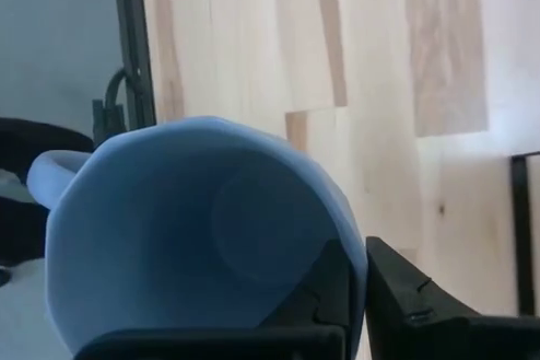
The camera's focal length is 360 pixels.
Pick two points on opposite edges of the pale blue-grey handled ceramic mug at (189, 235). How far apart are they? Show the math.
True size ~ 8.7 cm
Opposite edges: (47, 233), (361, 238)
Size in the image = sqrt((361 - 47)**2 + (238 - 233)**2) = 314 px
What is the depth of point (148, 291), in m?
0.129
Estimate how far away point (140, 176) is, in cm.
11.7
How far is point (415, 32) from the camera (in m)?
0.234
